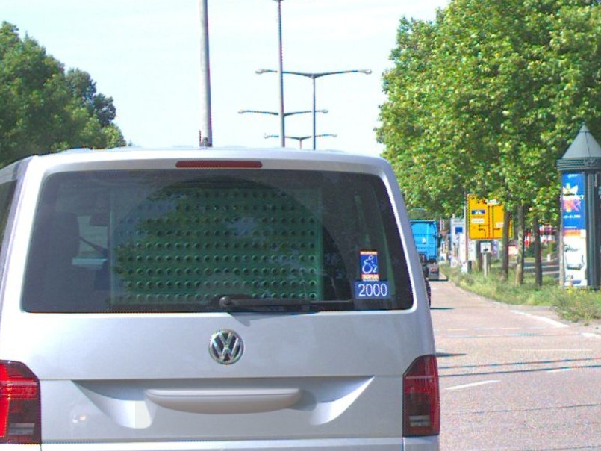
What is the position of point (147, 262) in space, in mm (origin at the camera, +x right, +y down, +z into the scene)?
(-578, 138, 9689)

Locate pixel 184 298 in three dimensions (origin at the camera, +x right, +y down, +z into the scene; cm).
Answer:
(-45, 28, 978)

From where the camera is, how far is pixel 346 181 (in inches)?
385

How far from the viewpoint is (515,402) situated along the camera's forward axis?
2484 cm

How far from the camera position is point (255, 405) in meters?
9.62

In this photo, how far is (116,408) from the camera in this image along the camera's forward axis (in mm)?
9509

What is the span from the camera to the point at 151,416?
9.55 meters

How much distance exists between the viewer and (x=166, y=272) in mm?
9701

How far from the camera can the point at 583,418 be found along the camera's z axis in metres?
22.6

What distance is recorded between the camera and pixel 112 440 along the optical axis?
9519mm

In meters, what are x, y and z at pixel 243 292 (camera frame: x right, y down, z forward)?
(-0.21, 0.25, 9.55)

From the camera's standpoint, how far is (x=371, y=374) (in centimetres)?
967
